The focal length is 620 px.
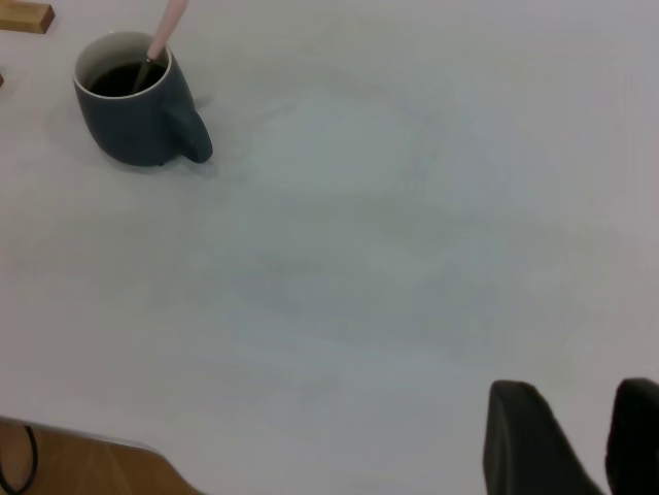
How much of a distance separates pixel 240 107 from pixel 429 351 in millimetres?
305

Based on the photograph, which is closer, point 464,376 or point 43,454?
point 464,376

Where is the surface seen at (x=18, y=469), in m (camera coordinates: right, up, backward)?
(-0.510, -0.362, -1.054)

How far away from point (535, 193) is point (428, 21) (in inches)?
9.62

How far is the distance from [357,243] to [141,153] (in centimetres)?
20.7

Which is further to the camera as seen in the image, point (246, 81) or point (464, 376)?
point (246, 81)

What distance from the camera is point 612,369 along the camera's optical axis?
49.2cm

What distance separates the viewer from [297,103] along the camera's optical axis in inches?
24.72

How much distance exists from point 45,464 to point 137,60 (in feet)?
2.40

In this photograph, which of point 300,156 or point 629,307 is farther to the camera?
point 300,156

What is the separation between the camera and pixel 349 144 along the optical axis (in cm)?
60.3

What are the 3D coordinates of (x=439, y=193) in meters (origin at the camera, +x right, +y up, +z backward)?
(0.106, 0.055, -0.576)

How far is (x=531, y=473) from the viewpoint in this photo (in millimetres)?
88

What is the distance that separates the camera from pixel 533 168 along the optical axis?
59.2cm

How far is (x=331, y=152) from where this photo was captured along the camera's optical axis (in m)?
0.60

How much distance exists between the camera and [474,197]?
574 millimetres

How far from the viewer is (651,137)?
614 mm

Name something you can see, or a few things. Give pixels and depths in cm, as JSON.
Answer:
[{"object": "cup", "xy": [134, 124], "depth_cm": 52.1}]
